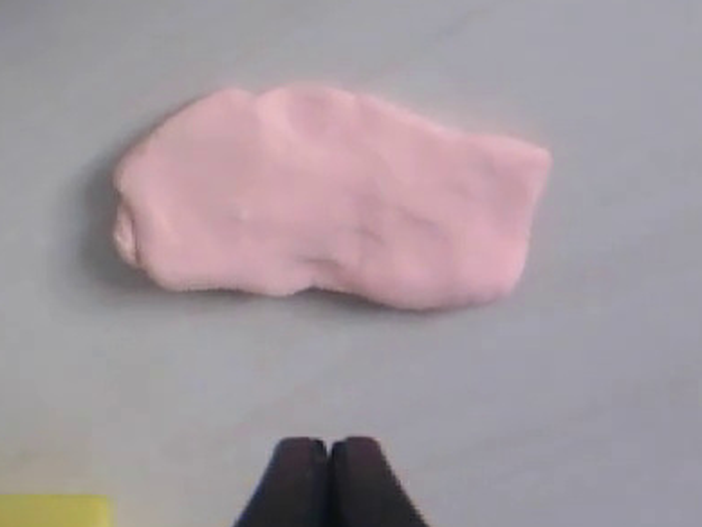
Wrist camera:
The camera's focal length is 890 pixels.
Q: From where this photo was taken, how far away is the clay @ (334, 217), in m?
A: 0.172 m.
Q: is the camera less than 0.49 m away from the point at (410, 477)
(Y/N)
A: Y.
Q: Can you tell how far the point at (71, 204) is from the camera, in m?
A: 0.180 m.
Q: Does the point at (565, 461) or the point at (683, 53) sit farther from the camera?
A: The point at (565, 461).
